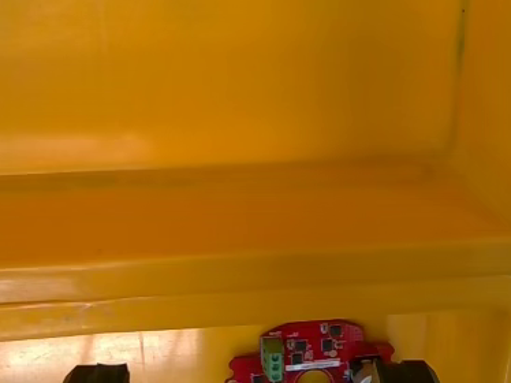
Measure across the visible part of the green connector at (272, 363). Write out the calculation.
Real size ≈ 2.2 cm
Opposite edges: (272, 338), (272, 382)
Apparent size = 382 − 338 = 44 px
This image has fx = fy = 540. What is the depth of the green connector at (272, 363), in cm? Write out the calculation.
Distance from the camera = focal length × real size / apparent size = 540 × 2.2 / 44 = 27.0 cm
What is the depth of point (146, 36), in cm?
22.2
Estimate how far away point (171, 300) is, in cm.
18.9
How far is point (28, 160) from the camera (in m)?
0.235
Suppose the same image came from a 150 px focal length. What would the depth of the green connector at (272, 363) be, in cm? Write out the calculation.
Distance from the camera = focal length × real size / apparent size = 150 × 2.2 / 44 = 7.5 cm
